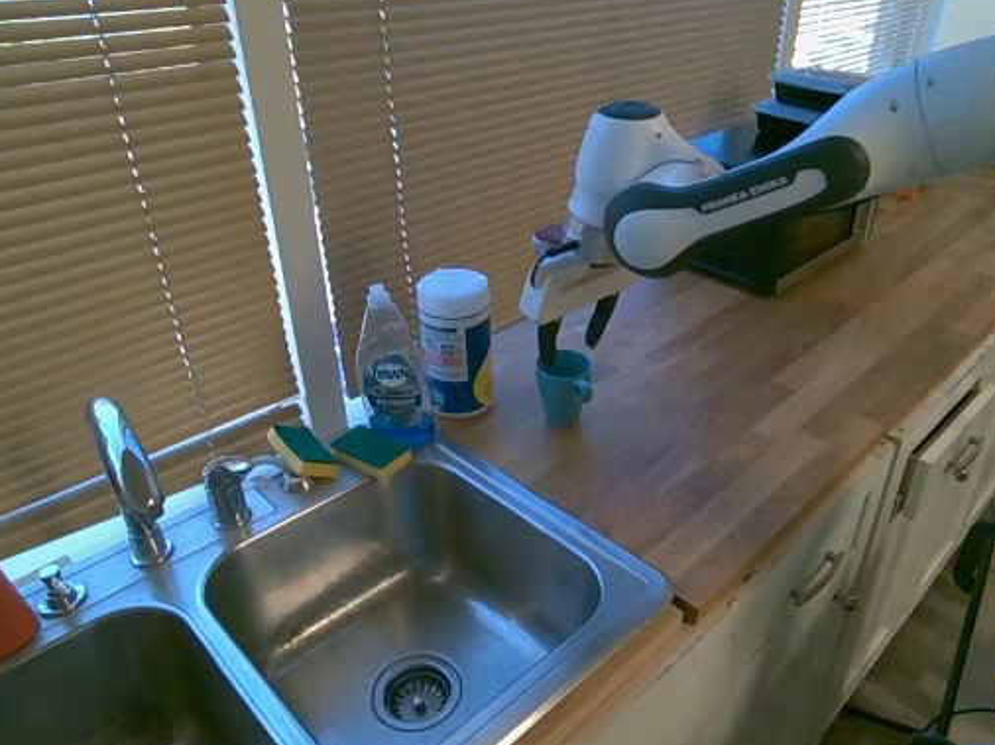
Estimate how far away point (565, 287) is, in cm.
95.1
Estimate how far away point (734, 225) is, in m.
0.748
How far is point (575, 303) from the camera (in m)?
0.981
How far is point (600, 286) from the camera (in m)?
0.998
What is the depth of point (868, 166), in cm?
69.5
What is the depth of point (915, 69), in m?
0.683
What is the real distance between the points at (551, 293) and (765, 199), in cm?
28.9
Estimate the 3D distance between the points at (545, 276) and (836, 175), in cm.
34.0
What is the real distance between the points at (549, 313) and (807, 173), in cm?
35.2
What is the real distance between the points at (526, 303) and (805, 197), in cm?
35.3
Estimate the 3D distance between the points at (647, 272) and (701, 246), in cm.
6.1
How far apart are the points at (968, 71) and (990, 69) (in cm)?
1.6
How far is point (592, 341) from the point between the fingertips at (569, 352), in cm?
4.0
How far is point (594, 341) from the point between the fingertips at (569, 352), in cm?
4.1
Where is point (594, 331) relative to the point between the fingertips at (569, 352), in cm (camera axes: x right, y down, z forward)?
3.5, -3.0, 0.5
